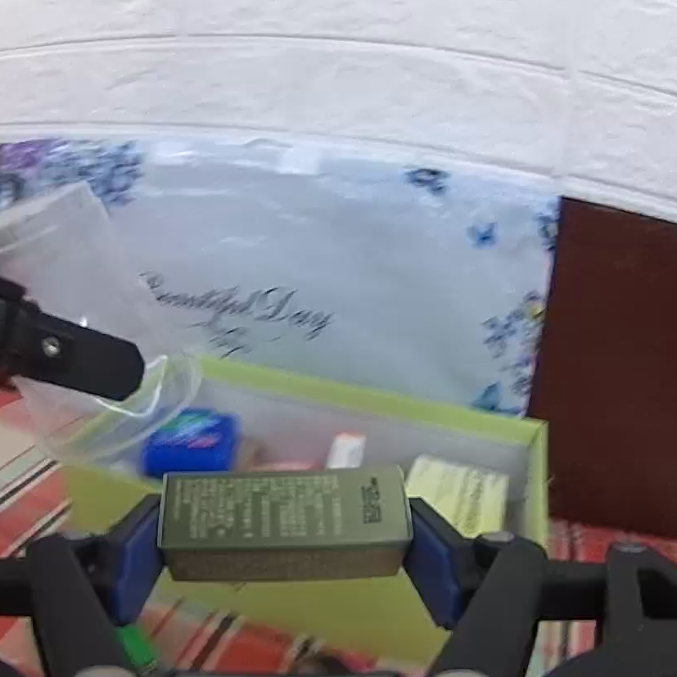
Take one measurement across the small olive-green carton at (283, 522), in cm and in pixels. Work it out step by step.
Physical size ≈ 2.5 cm
Edge pixels: (282, 471), (286, 581)
Size in pixels = √((286 - 282)² + (581 - 471)²) = 110 px
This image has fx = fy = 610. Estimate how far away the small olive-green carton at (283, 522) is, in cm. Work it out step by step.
Depth = focal length · physical size / size in pixels = 610 · 2.5 / 110 = 13.9 cm
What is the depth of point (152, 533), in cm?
12.6
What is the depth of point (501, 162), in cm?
39.6
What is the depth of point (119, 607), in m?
0.096
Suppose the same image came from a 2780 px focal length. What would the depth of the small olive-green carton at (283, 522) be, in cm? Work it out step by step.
Depth = focal length · physical size / size in pixels = 2780 · 2.5 / 110 = 63.2 cm
